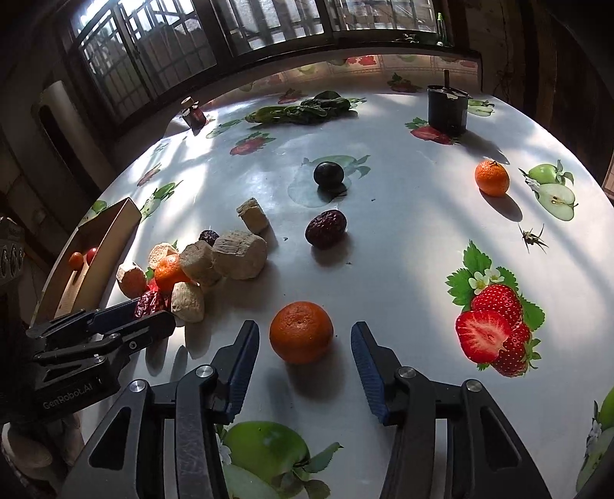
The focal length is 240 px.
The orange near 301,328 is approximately 0.03 m in width.
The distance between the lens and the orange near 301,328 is 0.11 m.
